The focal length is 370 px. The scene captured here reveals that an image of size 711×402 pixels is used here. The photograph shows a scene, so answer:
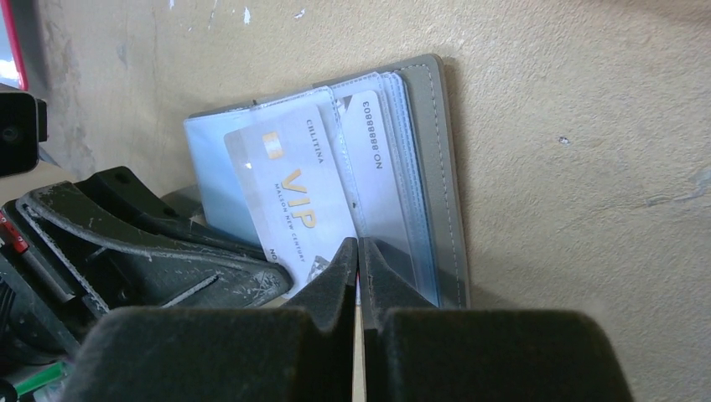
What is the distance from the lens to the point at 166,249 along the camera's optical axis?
16.9 centimetres

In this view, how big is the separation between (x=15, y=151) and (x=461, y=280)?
0.726 ft

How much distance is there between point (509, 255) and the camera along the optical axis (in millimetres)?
126

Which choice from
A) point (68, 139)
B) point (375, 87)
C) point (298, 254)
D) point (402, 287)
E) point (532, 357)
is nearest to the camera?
point (532, 357)

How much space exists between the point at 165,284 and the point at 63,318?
44 mm

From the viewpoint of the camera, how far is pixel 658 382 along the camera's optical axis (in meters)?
0.107

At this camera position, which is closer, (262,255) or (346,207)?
(346,207)

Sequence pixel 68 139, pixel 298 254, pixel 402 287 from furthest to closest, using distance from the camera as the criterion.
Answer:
pixel 68 139 → pixel 298 254 → pixel 402 287

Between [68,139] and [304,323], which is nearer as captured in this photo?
[304,323]

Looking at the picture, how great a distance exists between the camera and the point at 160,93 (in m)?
0.244

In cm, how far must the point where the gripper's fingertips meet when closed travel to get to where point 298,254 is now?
3.5

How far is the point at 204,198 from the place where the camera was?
0.672 ft

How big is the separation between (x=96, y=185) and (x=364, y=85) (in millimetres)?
154

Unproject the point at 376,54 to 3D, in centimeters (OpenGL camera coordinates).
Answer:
(0.5, 5.8, -13.7)

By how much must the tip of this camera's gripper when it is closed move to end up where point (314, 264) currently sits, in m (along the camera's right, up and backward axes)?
(-0.020, -0.011, -0.018)

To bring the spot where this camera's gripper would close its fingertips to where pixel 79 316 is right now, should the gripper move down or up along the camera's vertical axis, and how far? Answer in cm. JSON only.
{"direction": "down", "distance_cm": 3.7}

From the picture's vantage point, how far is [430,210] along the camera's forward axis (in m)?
0.131

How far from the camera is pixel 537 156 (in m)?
0.112

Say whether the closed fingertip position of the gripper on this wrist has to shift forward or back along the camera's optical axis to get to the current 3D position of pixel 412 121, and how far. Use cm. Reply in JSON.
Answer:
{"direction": "back", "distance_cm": 2.6}

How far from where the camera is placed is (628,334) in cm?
10.9

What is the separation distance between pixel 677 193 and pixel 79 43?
412 mm

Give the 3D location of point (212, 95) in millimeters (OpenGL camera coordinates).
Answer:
(-86, 64, -209)

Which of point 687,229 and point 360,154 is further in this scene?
point 360,154

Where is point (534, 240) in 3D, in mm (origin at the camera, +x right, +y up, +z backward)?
(56, -11, -119)

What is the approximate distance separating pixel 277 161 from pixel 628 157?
12.6 cm

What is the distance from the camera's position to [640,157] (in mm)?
96

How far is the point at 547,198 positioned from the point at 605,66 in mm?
39
